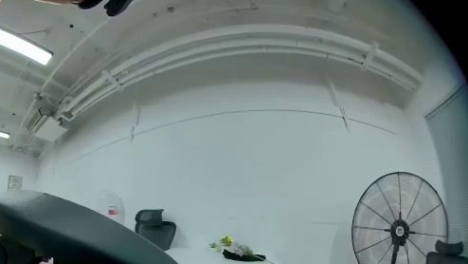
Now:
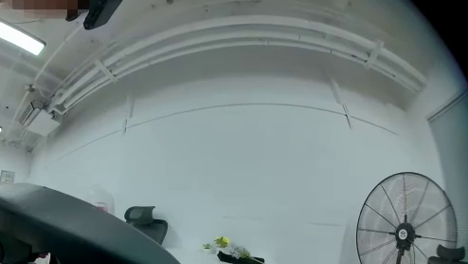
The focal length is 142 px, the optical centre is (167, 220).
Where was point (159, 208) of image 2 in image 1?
[168, 210]
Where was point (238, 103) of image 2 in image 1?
[239, 110]
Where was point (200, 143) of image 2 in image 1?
[204, 150]
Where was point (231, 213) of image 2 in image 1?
[235, 214]
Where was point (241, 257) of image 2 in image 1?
[244, 255]
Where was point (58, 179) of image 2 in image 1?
[67, 183]
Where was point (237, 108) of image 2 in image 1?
[238, 115]
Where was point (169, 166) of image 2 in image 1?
[176, 171]
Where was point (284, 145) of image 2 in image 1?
[283, 150]
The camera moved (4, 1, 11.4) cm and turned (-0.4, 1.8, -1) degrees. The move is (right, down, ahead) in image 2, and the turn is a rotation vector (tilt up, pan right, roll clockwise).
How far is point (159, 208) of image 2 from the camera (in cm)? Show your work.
Same point in image 1: (168, 210)
Lens distortion: small
Without the rotation = (168, 210) rotated by (0.4, -1.8, 1) degrees = (164, 209)
Parallax in x = 164 − 159 = 5 px, too small to triangulate
Depth ≈ 150.8 cm
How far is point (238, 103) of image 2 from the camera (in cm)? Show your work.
Same point in image 1: (239, 110)
Lens distortion: too large to triangulate
Depth ≈ 119.1 cm
